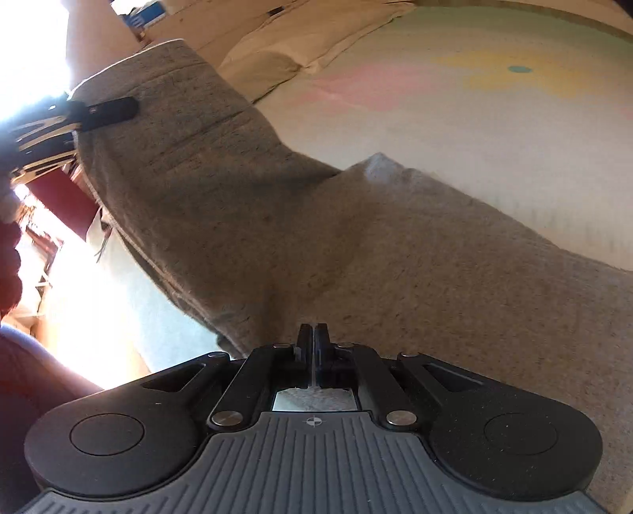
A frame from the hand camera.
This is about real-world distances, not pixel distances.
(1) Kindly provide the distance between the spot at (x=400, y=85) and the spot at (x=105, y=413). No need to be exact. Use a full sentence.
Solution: The direct distance between the spot at (x=400, y=85) and the spot at (x=105, y=413) works out to 61 cm.
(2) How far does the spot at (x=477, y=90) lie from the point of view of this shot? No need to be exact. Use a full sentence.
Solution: The z-distance from the camera to the spot at (x=477, y=90) is 39 cm.
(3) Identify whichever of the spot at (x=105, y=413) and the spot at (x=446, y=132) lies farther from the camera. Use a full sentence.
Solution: Comparing the spot at (x=105, y=413) with the spot at (x=446, y=132), the object at greater depth is the spot at (x=446, y=132).
